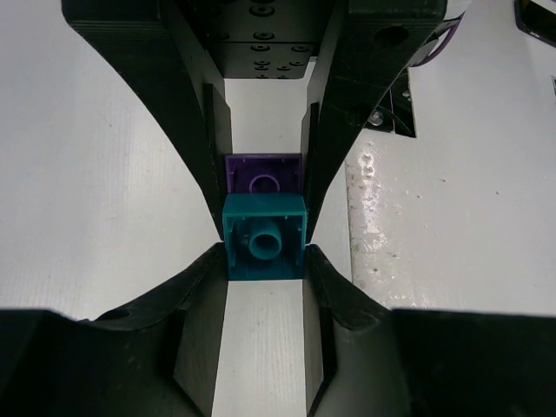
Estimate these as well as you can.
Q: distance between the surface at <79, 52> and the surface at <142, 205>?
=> 18.4 cm
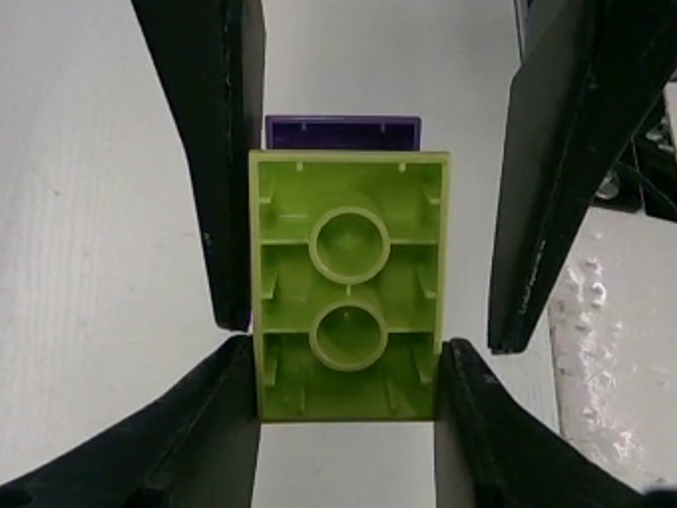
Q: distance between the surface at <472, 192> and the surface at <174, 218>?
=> 18.7 cm
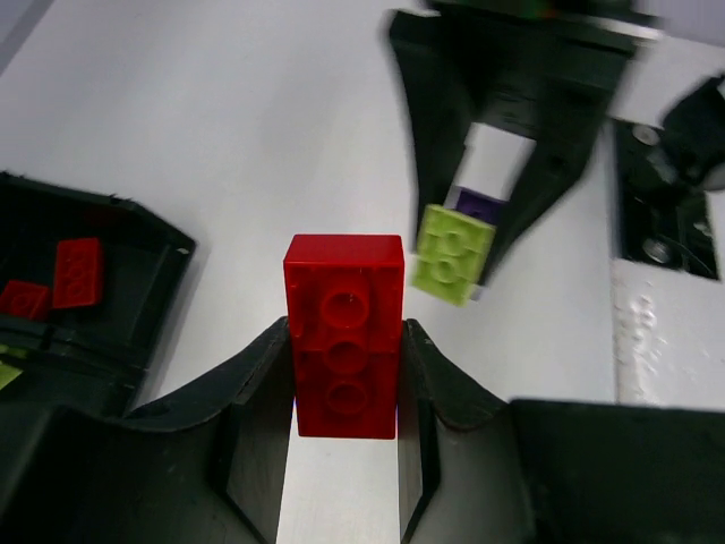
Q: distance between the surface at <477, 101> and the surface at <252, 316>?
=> 28.2 cm
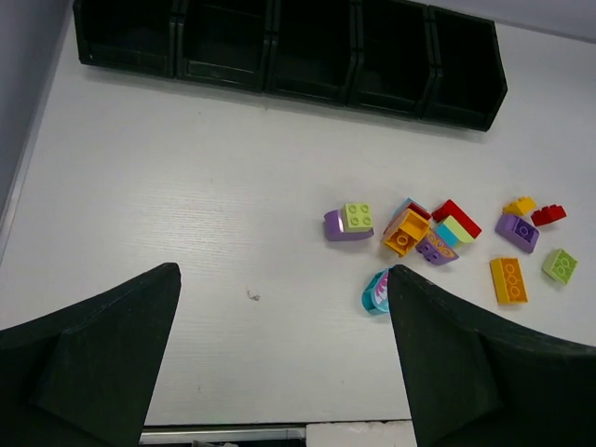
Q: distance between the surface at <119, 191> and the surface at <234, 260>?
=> 16.7 cm
